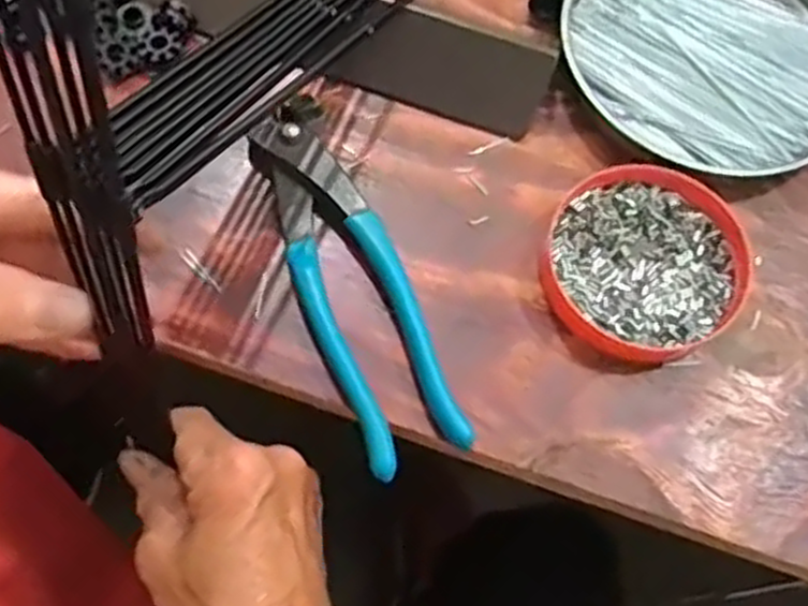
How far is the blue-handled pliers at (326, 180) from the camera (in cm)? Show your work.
Edge pixels: (306, 94), (457, 447)
Actual span parallel to the image plane ≈ 15.5 cm
Span in pixels = √((457 − 306)² + (447 − 94)²) = 384 px
Focal length ≈ 850 px
Distance from the camera = focal length × actual span / span in pixels = 850 × 15.5 / 384 = 34.3 cm
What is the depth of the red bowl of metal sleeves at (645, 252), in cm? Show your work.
Edge pixels: (539, 264), (752, 264)
Actual span parallel to the image plane ≈ 8.7 cm
Span in pixels = 752 − 539 = 213 px
Distance from the camera = focal length × actual span / span in pixels = 850 × 8.7 / 213 = 34.7 cm
